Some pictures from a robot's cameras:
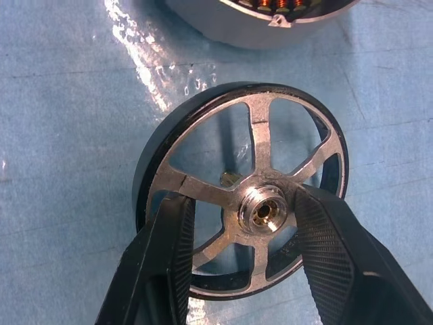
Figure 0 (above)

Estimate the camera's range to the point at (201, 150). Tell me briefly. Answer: 12.2 cm.
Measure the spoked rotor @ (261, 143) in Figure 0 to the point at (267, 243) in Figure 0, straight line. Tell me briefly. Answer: Somewhere around 3.8 cm.
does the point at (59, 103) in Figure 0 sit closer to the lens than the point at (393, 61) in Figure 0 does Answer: Yes
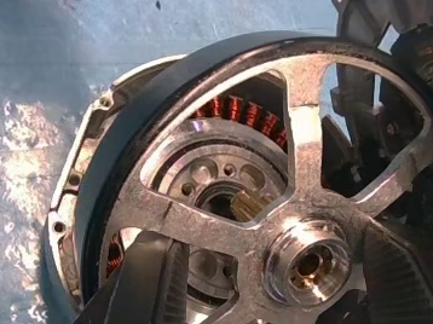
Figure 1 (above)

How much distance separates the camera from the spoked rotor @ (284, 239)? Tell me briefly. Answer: Somewhere near 8.9 cm.
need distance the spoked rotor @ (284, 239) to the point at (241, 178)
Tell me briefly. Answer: Roughly 1.7 cm in a straight line.
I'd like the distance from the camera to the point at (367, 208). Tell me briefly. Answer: 9.4 cm from the camera.
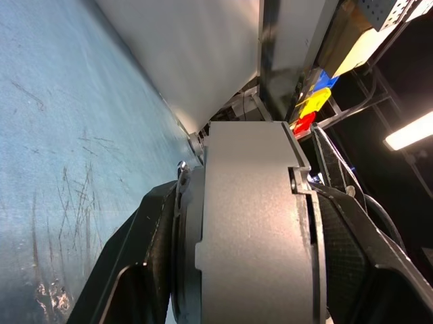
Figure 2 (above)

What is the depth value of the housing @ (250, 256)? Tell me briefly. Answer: 6.4 cm, roughly.
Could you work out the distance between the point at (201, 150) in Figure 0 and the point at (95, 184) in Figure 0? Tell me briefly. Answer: approx 4.7 cm
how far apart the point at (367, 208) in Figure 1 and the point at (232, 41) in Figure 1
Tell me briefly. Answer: Close to 4.1 cm.
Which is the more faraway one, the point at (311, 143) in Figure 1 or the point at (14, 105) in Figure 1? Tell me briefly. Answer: The point at (14, 105) in Figure 1 is deeper.
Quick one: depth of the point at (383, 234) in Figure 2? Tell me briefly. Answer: About 6.5 cm.
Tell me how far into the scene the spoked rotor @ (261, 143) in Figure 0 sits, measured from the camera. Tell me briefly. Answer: Its depth is about 9.1 cm.
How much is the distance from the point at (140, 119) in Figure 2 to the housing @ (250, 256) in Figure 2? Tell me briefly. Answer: They're about 44.8 cm apart.
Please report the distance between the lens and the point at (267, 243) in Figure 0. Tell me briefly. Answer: It's 10.0 cm away.
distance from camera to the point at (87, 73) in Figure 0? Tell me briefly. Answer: That's 10.6 cm.
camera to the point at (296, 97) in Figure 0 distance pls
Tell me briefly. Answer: That's 9.5 cm.
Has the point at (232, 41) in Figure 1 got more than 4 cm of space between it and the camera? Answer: Yes
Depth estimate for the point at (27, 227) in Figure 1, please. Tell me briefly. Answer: It's about 13.9 cm away.
